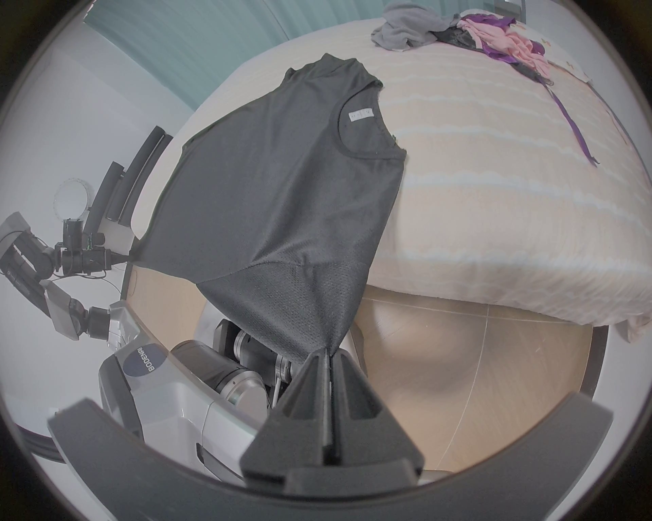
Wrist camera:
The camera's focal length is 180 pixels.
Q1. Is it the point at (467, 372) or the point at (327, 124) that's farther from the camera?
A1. The point at (467, 372)

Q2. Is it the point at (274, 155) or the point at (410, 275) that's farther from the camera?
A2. The point at (274, 155)

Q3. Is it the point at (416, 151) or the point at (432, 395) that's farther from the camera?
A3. The point at (432, 395)

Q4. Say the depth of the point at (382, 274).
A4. Approximately 20 cm

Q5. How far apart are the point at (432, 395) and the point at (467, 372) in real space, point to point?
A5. Approximately 13 cm

